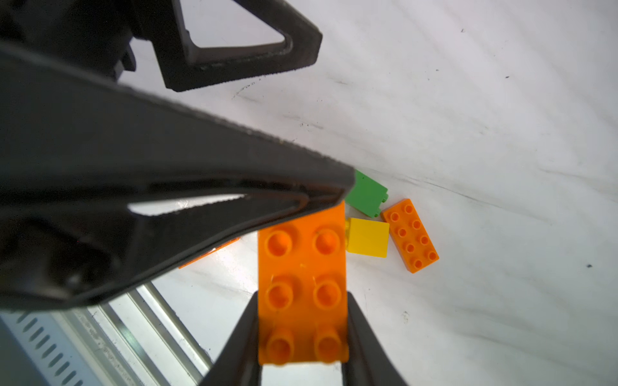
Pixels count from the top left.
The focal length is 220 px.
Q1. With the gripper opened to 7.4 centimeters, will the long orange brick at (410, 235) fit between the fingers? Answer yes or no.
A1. yes

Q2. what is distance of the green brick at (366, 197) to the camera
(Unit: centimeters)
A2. 21.3 centimeters

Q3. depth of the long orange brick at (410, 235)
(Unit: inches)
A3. 8.5 inches

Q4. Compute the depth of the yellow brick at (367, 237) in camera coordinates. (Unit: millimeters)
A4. 211 millimeters

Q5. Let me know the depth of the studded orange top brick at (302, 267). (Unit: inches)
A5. 3.0 inches

